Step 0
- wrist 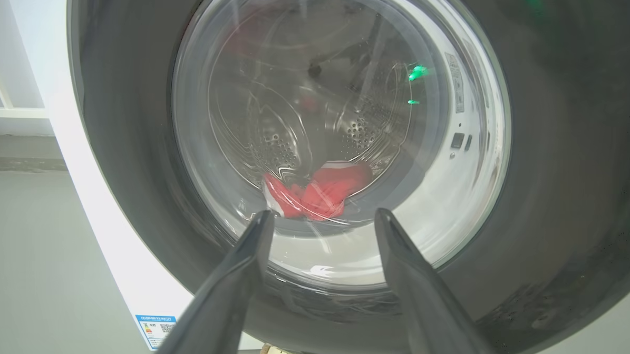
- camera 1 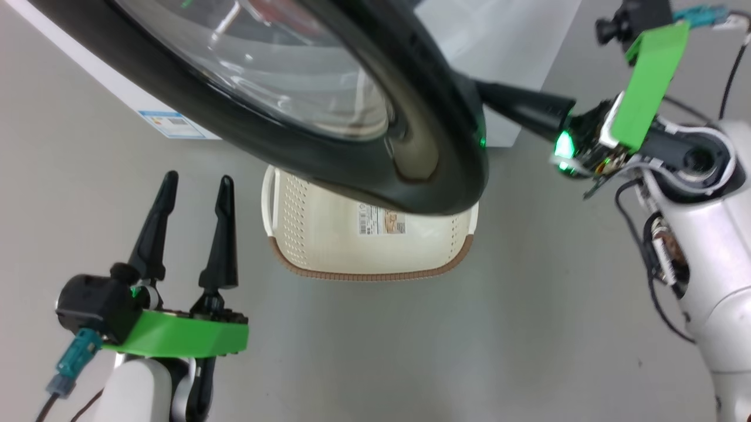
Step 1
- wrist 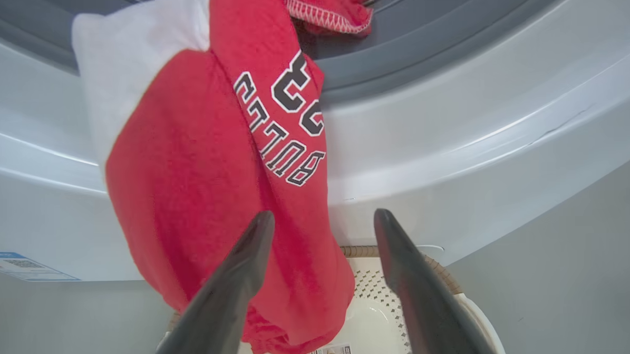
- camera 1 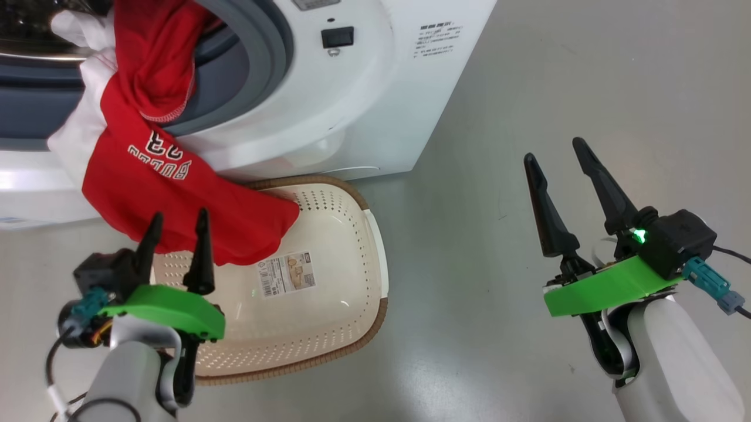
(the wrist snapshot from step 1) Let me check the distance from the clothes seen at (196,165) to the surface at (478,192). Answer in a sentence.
That's roughly 0.213 m.

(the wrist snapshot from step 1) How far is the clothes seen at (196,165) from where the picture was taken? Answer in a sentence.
It's 0.139 m away.

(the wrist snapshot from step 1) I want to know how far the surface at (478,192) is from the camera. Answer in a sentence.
I'd estimate 0.209 m.

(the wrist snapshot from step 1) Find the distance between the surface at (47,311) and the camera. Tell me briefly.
Approximately 0.325 m.

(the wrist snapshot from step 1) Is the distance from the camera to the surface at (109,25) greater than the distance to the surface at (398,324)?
no

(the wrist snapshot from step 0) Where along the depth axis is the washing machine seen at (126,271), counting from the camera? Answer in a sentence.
The depth is 0.389 m.

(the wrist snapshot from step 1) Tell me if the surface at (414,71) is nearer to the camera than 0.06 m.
no

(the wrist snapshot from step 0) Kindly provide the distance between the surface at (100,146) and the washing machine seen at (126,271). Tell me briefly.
0.227 m

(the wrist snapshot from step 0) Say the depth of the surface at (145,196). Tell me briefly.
Looks like 0.300 m.

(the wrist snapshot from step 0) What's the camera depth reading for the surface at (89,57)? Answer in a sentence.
Its depth is about 0.235 m.

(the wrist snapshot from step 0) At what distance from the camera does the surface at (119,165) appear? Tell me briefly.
About 0.280 m from the camera.

